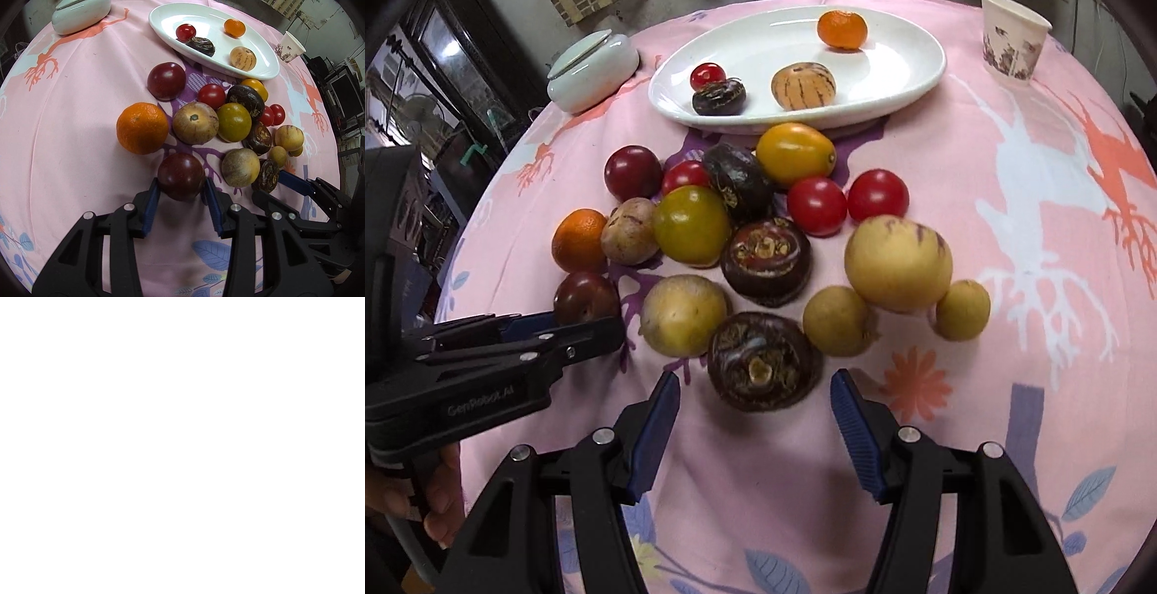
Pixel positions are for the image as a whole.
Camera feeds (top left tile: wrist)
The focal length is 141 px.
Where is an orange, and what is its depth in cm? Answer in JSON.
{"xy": [143, 128], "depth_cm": 10.3}
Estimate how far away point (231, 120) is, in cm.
12.4
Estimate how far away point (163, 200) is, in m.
0.12
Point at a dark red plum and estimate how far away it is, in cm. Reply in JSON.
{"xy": [181, 176], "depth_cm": 9.6}
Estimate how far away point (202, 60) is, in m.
0.15
